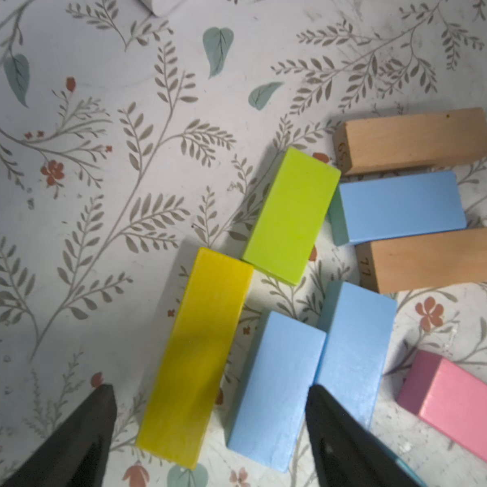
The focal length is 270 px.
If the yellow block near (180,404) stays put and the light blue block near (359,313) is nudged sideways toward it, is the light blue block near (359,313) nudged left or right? left
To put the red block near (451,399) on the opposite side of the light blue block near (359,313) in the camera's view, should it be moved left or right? left
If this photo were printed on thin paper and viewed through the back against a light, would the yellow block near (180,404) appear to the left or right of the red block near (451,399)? right
